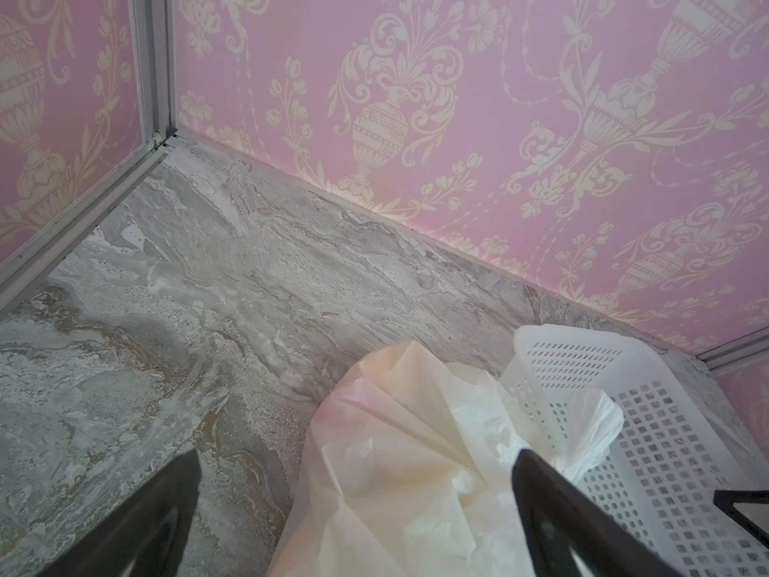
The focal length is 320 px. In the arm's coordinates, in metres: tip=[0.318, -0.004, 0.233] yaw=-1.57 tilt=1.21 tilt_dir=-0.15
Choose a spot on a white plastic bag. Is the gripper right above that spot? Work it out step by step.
White plastic bag: at (418, 435)
Going straight down, the gripper lands at: (243, 542)
Offset right in the image ~ 0.101 m
Offset up in the image ~ 0.055 m
Image right, in the arm's axes = (cos(yaw), sin(yaw)) = (cos(-1.57), sin(-1.57)) = (0.001, -1.000)
Image up, in the arm's axes = (-sin(yaw), cos(yaw)) = (1.000, 0.001)
Move = offset right * image right + offset up * image up = 0.101 * (0.001, -1.000) + 0.055 * (1.000, 0.001) = (0.055, -0.101) m
New position = tip + move = (0.318, -0.004) + (0.055, -0.101) = (0.373, -0.105) m
Distance to move = sqrt(0.055**2 + (-0.101)**2) = 0.115 m
Lined up (within 0.02 m)? 0.115 >= 0.02, so no
